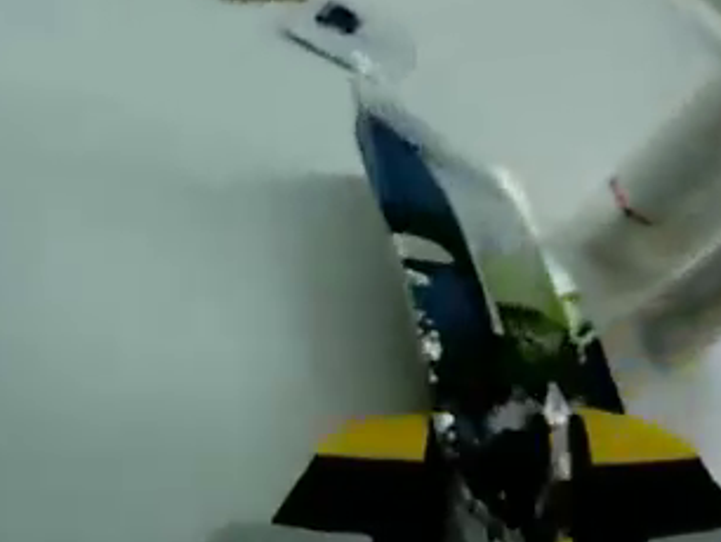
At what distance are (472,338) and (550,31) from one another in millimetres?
321

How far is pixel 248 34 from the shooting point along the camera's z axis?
21.0cm

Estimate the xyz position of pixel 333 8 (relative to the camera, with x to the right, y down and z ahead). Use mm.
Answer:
(-21, -136, 242)

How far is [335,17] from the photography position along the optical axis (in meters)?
0.238

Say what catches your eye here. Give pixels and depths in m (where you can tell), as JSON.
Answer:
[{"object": "white table", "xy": [27, 234]}, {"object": "small blue-and-white sachet", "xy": [345, 38], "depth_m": 0.234}, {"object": "flat pouch", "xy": [462, 295], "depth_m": 0.136}]

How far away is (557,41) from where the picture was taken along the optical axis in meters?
0.341

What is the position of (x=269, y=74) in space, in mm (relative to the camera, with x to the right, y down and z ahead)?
(-42, -81, 202)

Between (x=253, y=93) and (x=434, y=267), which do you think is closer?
(x=434, y=267)

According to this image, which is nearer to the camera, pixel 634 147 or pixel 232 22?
pixel 232 22

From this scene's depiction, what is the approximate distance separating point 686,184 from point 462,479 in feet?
0.477

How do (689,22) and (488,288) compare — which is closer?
(488,288)

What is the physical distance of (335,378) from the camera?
145mm

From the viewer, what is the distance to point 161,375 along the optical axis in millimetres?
128

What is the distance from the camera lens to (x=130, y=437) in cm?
11.7

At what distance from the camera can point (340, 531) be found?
0.076 metres

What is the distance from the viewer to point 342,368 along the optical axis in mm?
147

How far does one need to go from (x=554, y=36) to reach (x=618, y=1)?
29.2cm

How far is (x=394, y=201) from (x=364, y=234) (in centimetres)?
3.6
